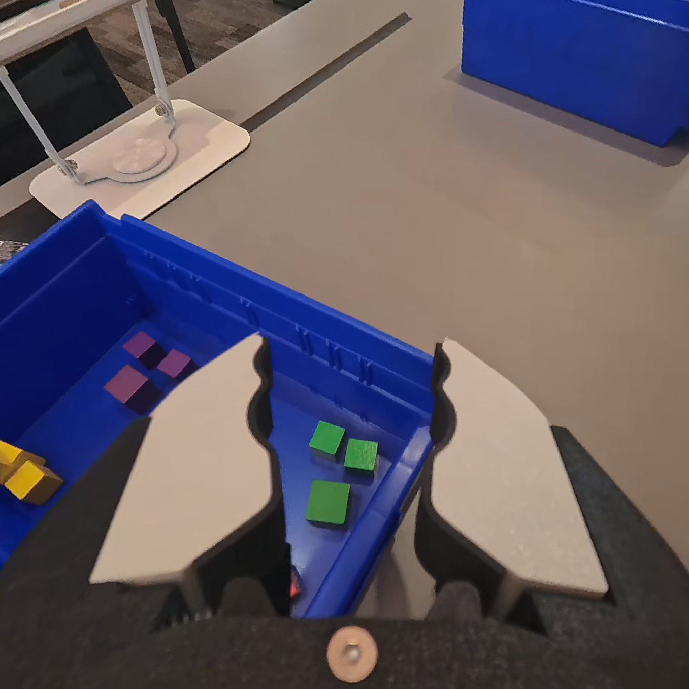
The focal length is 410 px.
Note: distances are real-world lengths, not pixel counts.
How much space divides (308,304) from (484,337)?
167 millimetres

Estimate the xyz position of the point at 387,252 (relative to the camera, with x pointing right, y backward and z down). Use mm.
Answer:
(42, -397, -86)

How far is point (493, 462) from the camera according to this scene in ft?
0.26

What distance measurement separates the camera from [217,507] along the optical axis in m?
0.07

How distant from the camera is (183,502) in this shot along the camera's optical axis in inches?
2.78

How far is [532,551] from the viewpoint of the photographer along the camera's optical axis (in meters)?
0.06

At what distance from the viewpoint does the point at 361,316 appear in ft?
1.18

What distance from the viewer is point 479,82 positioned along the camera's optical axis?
0.54m

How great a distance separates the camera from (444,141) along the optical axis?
1.579 ft

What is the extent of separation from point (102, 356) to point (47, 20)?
0.26 metres

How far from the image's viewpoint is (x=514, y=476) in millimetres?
76

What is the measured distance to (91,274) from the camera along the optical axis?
32.6cm

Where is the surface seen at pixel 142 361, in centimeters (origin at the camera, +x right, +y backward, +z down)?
(-16.2, -33.5, 1.5)

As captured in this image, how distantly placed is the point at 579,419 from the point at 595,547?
0.26m

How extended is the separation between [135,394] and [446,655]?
1.017 ft

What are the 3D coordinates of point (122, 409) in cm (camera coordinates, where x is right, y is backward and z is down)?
(-17.7, -33.0, 5.4)
